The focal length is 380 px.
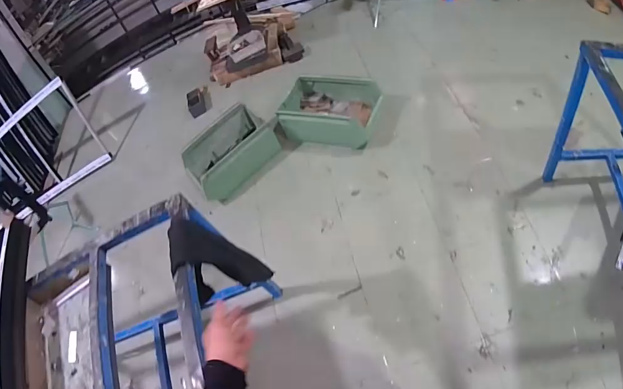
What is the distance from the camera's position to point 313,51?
8.628 ft

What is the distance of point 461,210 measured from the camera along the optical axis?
162.6cm

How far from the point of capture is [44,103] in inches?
130.96

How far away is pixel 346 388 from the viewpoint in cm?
136.9

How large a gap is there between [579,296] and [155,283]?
2110 mm

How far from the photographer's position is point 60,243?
2322 mm

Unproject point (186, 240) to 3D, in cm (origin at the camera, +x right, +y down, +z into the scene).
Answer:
(-34.1, 11.5, 99.7)

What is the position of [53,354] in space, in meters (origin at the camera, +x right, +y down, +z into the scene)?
(-0.936, 0.501, 1.025)

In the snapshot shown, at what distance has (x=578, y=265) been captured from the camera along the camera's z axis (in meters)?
1.307

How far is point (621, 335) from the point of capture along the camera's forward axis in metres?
1.090

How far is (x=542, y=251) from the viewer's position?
1398 mm

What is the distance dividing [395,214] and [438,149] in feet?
1.319

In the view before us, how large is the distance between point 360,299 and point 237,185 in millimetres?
934

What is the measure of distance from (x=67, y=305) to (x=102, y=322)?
32.4 cm

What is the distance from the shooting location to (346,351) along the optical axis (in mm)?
1458

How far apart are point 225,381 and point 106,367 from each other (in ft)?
1.933

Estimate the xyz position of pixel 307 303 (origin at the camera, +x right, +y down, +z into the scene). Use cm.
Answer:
(-2.6, 46.8, 161.2)
